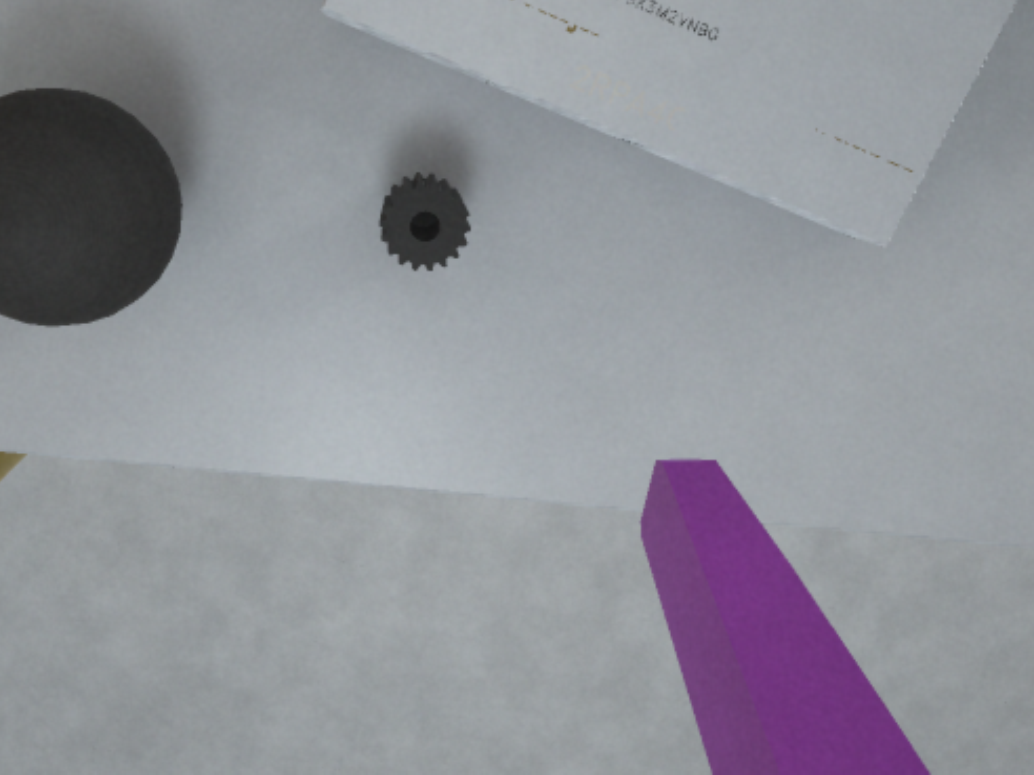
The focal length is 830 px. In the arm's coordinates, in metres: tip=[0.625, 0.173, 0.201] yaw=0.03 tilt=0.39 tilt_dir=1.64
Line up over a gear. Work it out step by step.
Gear: at (425, 236)
Spot straight below the gripper: (364, 262)
Offset right in the picture: about 0.017 m
Offset up in the picture: about 0.009 m
Picture right, in the arm's axes = (cos(yaw), sin(yaw)) = (cos(0.03), sin(0.03)) = (1.000, 0.030)
Picture up, in the arm's axes = (-sin(yaw), cos(yaw)) = (-0.030, 1.000)
Move = offset right * picture right + offset up * picture up = 0.017 * (1.000, 0.030) + 0.009 * (-0.030, 1.000) = (0.017, 0.010) m
Target = tip + move = (0.625, 0.173) + (0.017, 0.010) = (0.642, 0.183) m
Length of the move = sqrt(0.017^2 + 0.010^2) = 0.01972 m
Lined up to begin with (within 0.02 m)? 0.01972 < 0.02, so yes
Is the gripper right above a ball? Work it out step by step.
Ball: at (53, 206)
Spot straight below the gripper: (364, 262)
Offset right in the picture: about -0.064 m
Offset up in the picture: about 0.024 m
Picture right, in the arm's axes = (cos(yaw), sin(yaw)) = (cos(0.03), sin(0.03)) = (1.000, 0.030)
Picture up, in the arm's axes = (-sin(yaw), cos(yaw)) = (-0.030, 1.000)
Move = offset right * picture right + offset up * picture up = -0.064 * (1.000, 0.030) + 0.024 * (-0.030, 1.000) = (-0.065, 0.022) m
Target = tip + move = (0.625, 0.173) + (-0.065, 0.022) = (0.560, 0.195) m
Length of the move = sqrt((-0.065)^2 + 0.022^2) = 0.069 m
Lined up (within 0.02 m)? 0.069 >= 0.02, so no
